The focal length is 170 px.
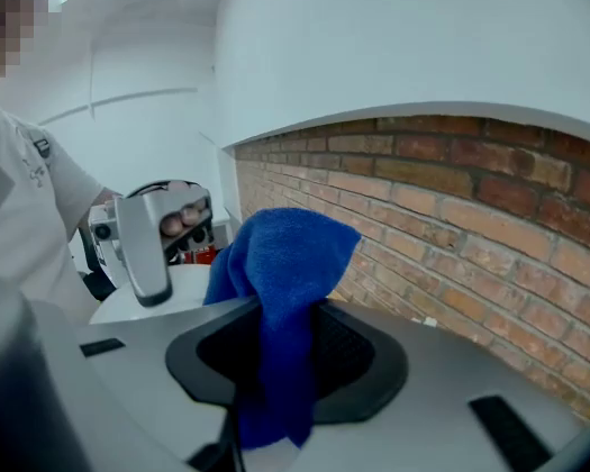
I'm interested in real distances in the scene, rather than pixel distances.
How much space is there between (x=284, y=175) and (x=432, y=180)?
67.4 centimetres

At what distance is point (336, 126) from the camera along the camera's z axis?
0.46 meters

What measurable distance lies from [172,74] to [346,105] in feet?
7.34

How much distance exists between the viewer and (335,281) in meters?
0.11

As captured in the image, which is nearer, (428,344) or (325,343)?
(428,344)

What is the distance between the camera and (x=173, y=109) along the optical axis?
4.260 ft

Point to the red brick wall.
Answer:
(472, 210)

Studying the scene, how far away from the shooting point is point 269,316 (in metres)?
0.10

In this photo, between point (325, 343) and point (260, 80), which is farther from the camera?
point (260, 80)

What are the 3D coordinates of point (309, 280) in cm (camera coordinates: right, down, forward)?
(0.9, 2.7, 10.1)

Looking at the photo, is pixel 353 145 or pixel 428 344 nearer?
pixel 428 344

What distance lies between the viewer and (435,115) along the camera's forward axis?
0.750ft

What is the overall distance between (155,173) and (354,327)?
7.259 ft

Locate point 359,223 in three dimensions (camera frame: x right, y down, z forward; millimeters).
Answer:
(196, -37, 502)

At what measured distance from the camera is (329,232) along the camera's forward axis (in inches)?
4.22

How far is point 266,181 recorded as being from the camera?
1062 mm

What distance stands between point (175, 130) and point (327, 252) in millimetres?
2180

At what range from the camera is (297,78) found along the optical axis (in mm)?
326
